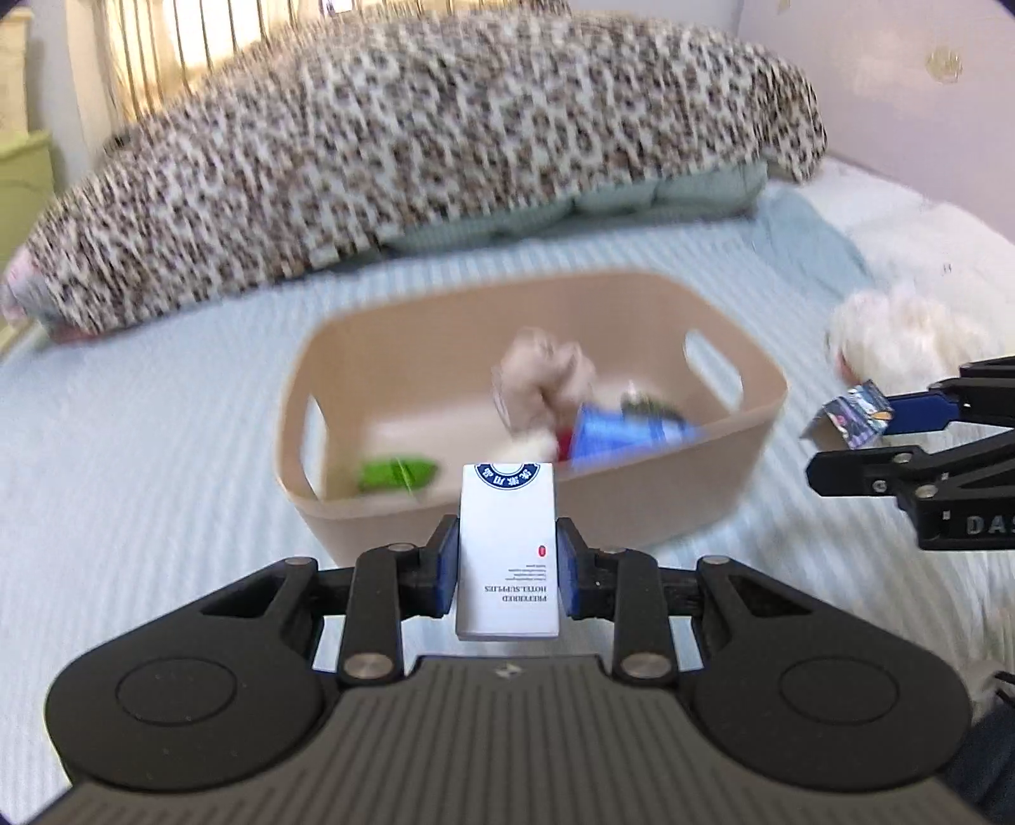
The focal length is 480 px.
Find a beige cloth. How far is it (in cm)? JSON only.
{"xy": [544, 379], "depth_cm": 33.8}
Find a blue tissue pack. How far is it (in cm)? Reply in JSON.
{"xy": [604, 436], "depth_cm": 32.5}
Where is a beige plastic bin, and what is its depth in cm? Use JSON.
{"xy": [396, 379], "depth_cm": 38.5}
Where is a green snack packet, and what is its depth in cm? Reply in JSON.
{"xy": [379, 474], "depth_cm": 35.1}
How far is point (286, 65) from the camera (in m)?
0.56
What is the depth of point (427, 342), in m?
0.37
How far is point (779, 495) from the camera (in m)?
0.32
